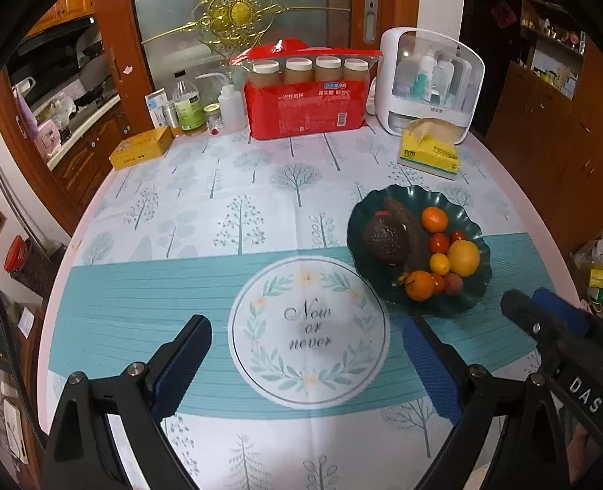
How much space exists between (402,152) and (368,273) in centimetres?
29.7

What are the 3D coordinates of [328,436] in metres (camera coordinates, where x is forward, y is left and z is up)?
(0.210, -0.029, -0.212)

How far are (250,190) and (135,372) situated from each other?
0.405 meters

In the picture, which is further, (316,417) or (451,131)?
(451,131)

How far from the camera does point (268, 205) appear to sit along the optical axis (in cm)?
41.3

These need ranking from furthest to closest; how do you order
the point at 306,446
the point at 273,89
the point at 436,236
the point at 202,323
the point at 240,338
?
the point at 273,89, the point at 436,236, the point at 240,338, the point at 306,446, the point at 202,323

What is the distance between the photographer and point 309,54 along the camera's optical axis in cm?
39.5

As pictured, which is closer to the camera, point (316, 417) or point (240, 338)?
point (316, 417)

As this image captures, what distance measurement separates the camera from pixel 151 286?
1.073 ft

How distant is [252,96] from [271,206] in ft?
0.828

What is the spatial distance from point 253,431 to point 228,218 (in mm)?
324

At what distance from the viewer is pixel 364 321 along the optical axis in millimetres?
291

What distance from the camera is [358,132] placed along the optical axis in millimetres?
562

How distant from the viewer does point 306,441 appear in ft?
0.681

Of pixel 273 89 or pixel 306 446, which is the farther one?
pixel 273 89

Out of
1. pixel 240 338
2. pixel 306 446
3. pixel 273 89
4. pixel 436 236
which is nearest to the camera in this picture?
pixel 306 446

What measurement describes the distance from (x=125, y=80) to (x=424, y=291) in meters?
0.908

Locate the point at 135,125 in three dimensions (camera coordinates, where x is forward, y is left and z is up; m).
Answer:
(0.620, 0.564, 0.408)

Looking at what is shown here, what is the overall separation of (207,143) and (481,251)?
645 millimetres

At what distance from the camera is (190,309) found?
0.305m

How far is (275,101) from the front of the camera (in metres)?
0.454

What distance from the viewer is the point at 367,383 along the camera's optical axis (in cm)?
24.5

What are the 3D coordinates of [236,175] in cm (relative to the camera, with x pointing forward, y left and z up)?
(46.9, 13.0, 14.0)
